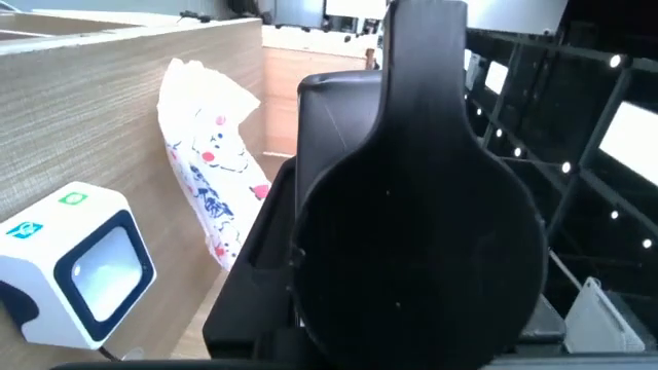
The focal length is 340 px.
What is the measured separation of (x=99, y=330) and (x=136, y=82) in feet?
0.815

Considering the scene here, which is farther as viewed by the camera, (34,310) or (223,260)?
(223,260)

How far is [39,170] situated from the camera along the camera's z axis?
26.7cm

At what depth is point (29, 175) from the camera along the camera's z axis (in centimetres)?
26.0

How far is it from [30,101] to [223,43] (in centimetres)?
36.2

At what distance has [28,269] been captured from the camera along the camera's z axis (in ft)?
0.772

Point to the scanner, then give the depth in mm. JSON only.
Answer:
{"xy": [78, 262], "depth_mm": 254}

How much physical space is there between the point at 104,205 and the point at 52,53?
125mm

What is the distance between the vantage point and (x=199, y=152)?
0.384 metres

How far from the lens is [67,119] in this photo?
0.286 metres

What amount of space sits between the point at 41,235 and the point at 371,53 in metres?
0.756

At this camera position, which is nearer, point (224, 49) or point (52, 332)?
point (52, 332)

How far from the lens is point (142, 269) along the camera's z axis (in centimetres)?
32.3

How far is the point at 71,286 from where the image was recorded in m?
0.253

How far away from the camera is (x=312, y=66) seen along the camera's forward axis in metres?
0.805

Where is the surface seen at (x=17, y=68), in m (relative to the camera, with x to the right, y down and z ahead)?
(-0.223, -0.083, 0.240)

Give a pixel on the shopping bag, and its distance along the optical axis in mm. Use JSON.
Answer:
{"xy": [206, 133], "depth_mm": 375}

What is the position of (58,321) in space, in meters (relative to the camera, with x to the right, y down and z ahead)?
(-0.213, 0.108, 0.263)
